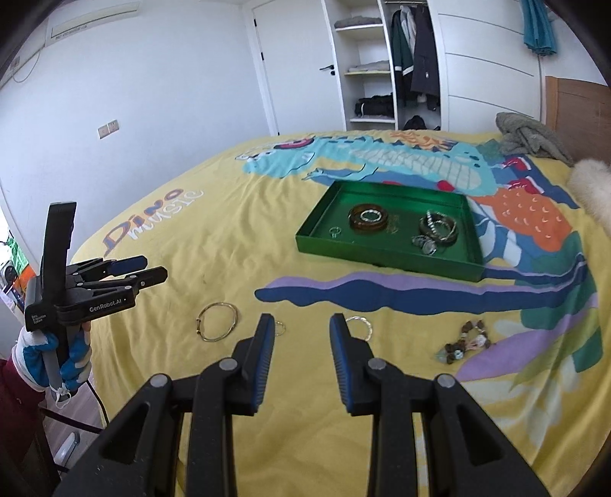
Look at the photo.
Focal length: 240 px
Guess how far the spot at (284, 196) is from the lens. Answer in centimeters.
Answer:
56
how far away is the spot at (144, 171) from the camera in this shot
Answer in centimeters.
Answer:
142
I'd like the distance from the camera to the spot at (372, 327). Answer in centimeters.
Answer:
26
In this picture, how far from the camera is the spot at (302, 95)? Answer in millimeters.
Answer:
1981
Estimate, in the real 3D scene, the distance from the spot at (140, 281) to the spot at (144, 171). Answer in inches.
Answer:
68
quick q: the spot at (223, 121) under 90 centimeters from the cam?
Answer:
No.
